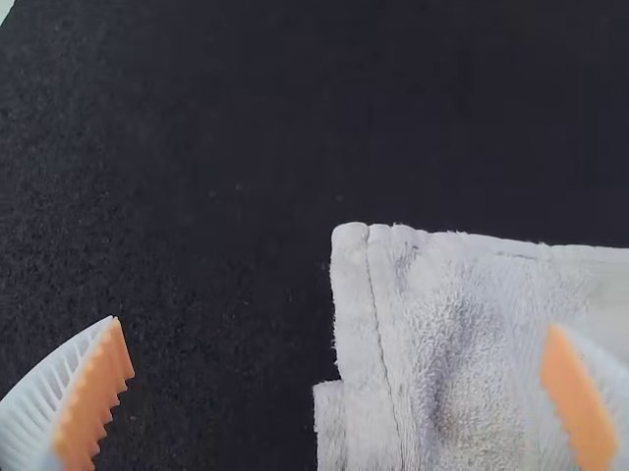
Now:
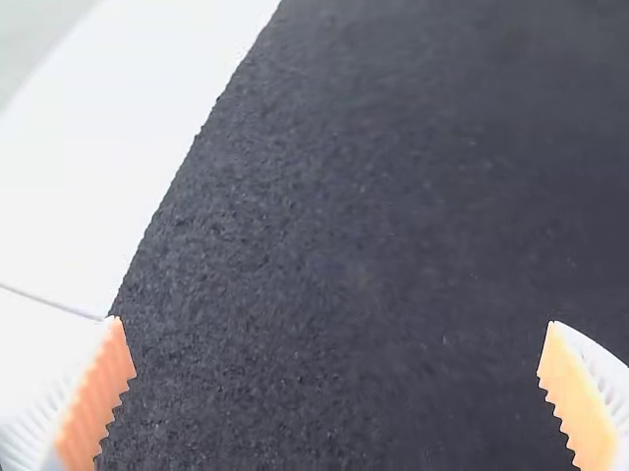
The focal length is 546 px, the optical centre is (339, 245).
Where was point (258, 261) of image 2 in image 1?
[42, 134]
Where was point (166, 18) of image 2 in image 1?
out of view
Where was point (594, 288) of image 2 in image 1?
[403, 124]
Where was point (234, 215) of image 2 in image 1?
[21, 96]
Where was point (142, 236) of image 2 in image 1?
out of view
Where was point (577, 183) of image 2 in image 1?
[377, 25]
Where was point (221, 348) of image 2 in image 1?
[9, 229]
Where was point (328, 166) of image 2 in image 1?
[111, 34]
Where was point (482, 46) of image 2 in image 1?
out of view
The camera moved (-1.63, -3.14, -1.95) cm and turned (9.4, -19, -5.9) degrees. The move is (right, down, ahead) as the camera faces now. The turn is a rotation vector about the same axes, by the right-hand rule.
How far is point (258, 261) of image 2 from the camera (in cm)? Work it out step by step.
Same point in image 1: (42, 134)
Lens distortion: too large to triangulate
Estimated depth: about 27.0 cm
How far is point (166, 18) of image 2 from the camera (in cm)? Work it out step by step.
Same point in image 1: out of view, so can't triangulate
Estimated depth: about 43.8 cm
